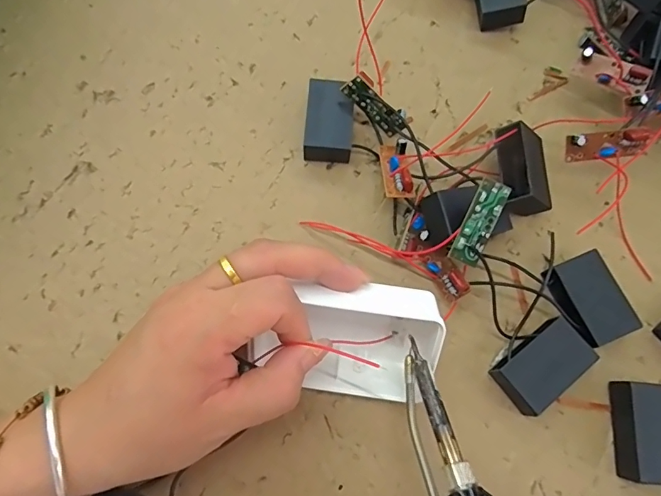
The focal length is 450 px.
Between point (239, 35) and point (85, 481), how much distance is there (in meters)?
0.268

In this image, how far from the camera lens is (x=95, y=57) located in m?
0.293

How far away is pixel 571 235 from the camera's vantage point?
270mm

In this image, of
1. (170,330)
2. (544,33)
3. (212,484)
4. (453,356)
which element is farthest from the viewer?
(544,33)

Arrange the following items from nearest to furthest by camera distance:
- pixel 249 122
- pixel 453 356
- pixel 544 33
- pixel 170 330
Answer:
pixel 170 330, pixel 453 356, pixel 249 122, pixel 544 33

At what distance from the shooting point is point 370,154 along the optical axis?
0.283m

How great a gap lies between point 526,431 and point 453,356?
0.053 metres

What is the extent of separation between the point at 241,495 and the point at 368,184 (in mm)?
183

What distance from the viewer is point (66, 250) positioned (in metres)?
0.255

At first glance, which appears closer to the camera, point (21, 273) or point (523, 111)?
point (21, 273)

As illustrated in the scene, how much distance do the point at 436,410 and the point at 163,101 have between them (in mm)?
241

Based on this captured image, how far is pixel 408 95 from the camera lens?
29.7 centimetres

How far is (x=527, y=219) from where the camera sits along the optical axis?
0.898 ft

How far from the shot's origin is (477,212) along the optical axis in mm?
230

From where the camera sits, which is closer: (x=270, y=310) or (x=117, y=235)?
(x=270, y=310)

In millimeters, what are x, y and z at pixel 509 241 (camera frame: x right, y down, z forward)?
(107, -4, 270)

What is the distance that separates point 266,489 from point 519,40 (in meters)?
0.323

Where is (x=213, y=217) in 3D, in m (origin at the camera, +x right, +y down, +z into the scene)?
(-0.069, -0.018, 0.265)

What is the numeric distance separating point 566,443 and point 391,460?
0.094m

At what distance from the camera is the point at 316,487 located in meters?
0.226

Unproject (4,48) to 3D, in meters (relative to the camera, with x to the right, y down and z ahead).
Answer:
(-0.210, -0.129, 0.292)

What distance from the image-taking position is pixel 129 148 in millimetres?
277

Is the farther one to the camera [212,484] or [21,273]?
[21,273]
